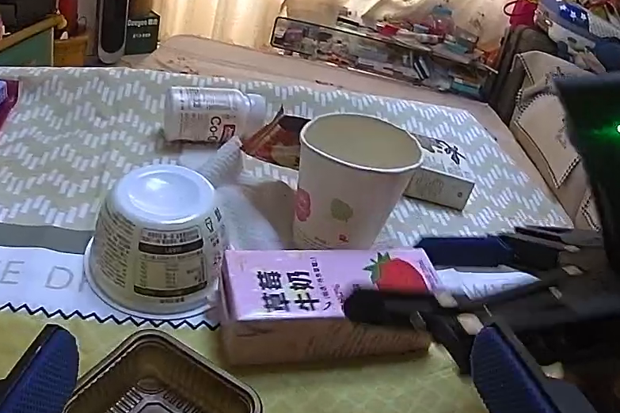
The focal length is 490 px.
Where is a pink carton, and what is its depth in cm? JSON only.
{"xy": [283, 299], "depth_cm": 22.4}
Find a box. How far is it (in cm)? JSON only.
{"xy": [442, 181], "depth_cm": 39.1}
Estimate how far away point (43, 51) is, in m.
1.87
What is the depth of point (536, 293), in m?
0.15
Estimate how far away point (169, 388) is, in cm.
21.3
